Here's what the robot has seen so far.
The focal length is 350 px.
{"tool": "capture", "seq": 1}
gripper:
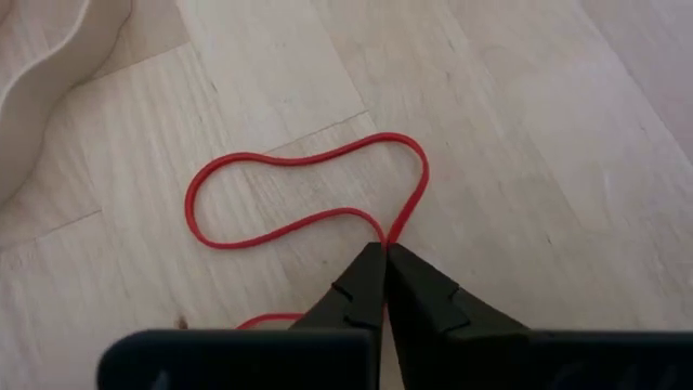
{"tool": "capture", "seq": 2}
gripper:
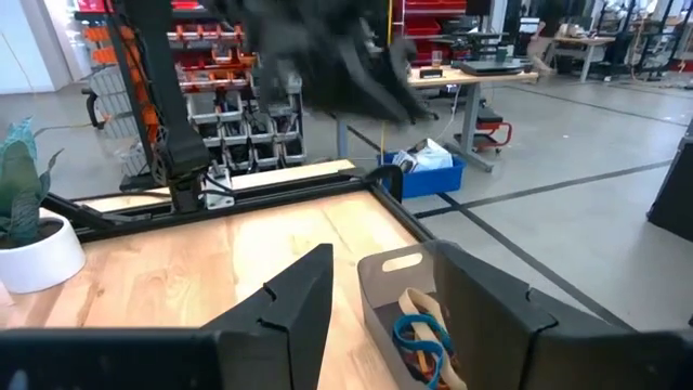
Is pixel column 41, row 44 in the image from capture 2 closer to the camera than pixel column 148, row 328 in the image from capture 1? No
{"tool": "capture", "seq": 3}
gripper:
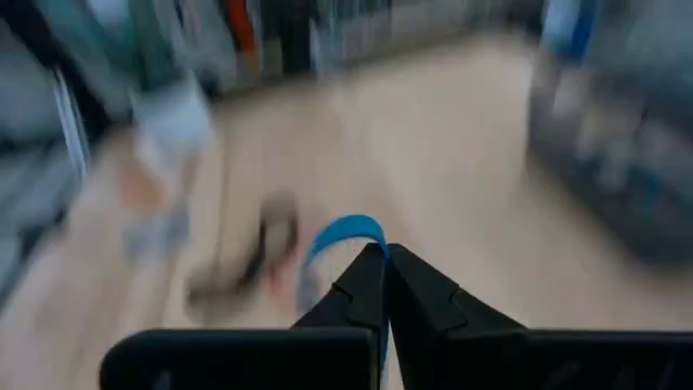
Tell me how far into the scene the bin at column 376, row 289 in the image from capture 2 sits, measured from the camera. 44.4 centimetres
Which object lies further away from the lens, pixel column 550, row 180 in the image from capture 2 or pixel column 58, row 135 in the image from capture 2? Pixel column 58, row 135 in the image from capture 2
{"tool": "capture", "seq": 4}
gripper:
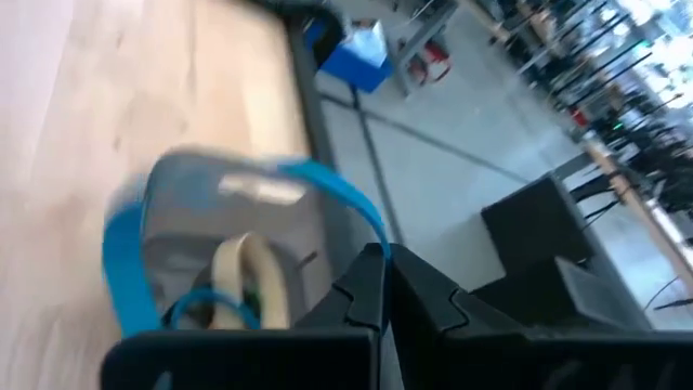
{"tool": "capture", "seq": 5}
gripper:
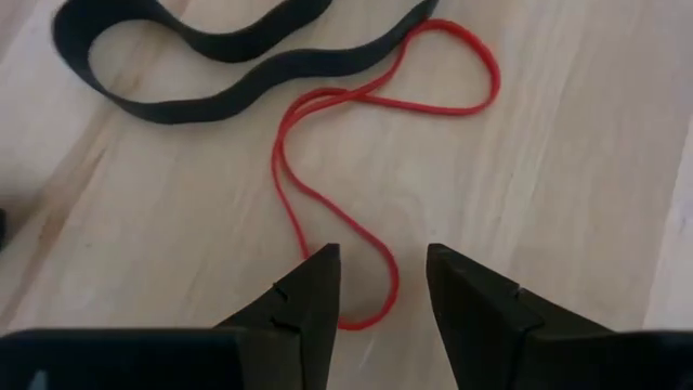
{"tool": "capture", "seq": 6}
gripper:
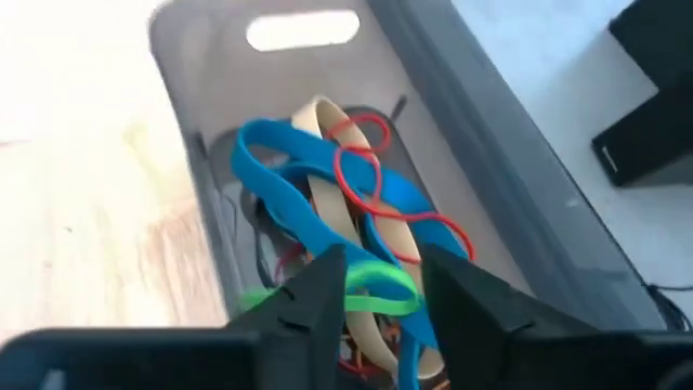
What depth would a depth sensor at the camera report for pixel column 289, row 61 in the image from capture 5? 12.1 centimetres
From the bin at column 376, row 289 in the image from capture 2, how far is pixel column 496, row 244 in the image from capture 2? 174.8 centimetres
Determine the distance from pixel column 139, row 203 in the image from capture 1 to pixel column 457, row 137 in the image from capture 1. 9.5 centimetres
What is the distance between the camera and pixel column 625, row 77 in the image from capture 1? 11.4 centimetres
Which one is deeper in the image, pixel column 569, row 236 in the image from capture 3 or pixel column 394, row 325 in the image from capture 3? Pixel column 569, row 236 in the image from capture 3
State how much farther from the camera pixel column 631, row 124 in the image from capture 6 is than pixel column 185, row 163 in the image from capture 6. 115.3 centimetres
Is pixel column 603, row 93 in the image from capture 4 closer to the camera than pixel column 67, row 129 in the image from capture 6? No
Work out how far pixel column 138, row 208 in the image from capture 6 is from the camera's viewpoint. 17.9 centimetres
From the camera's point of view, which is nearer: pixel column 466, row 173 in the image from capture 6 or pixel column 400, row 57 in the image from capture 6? Pixel column 466, row 173 in the image from capture 6
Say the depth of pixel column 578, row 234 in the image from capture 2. 205.9 centimetres
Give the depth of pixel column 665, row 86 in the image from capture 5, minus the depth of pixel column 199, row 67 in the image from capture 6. -9.1 centimetres
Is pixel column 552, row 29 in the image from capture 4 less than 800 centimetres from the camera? Yes
